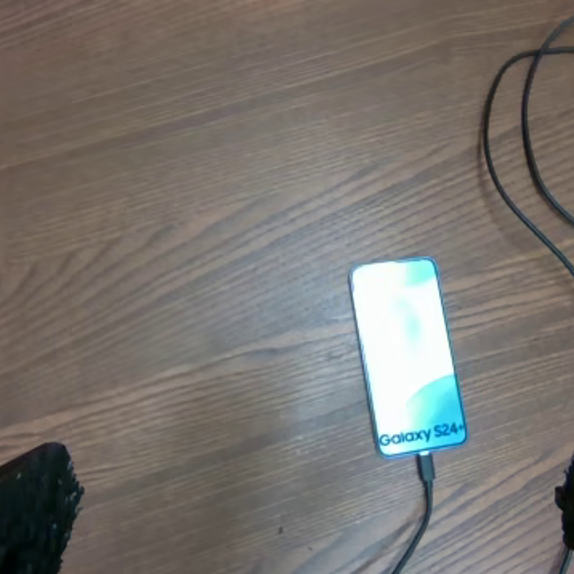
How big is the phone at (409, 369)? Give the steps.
True size ≈ 15.9 cm
Endpoints: (391, 261), (424, 451)
Size in pixels = sqrt((424 - 391)^2 + (451 - 261)^2) = 193 px
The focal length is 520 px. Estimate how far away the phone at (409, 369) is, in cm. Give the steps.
Distance from the camera = focal length * true size / size in pixels = 520 * 15.9 / 193 = 42.8 cm
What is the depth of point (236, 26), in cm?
48.6
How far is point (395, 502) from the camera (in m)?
0.419
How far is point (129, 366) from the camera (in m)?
0.421
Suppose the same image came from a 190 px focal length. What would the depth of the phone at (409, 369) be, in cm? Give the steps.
Distance from the camera = focal length * true size / size in pixels = 190 * 15.9 / 193 = 15.7 cm
